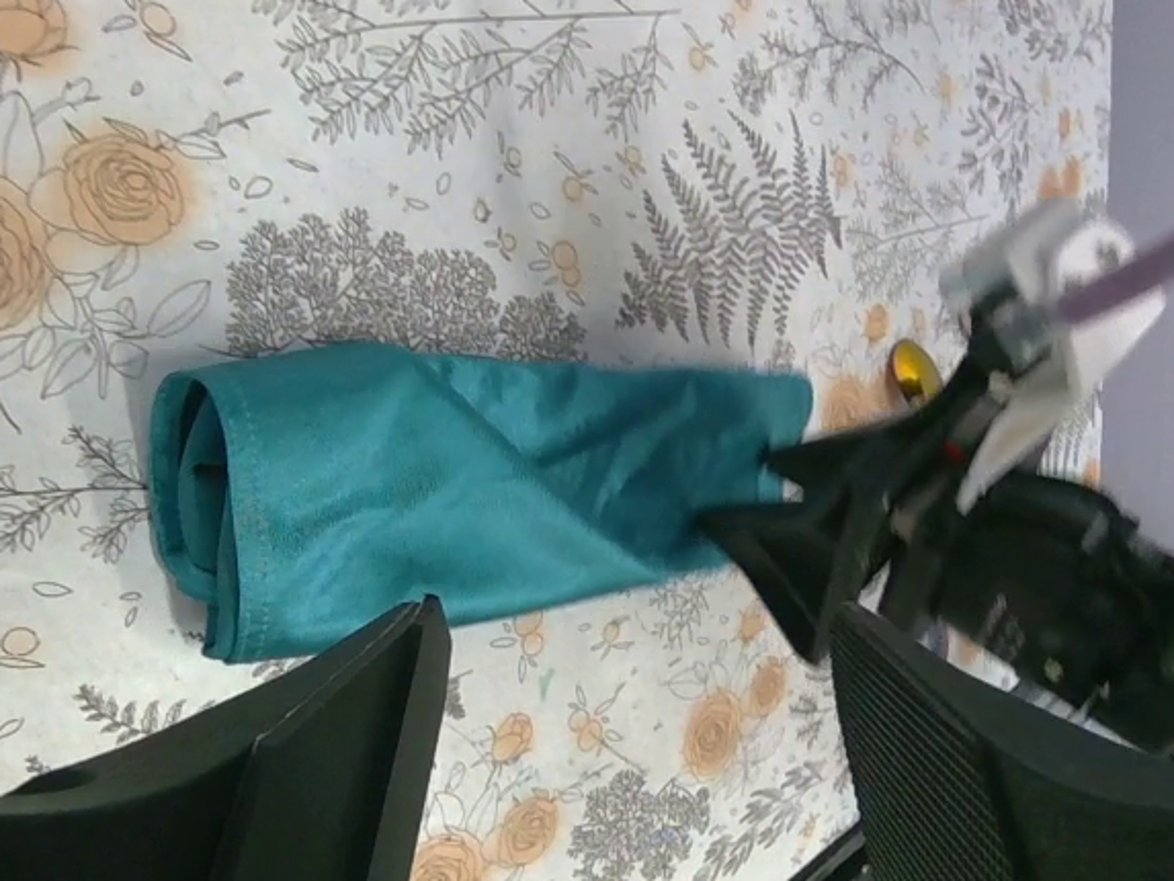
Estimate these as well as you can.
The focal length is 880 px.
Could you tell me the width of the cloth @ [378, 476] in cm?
around 8.6 cm
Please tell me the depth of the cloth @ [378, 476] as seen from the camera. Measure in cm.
around 24.3 cm
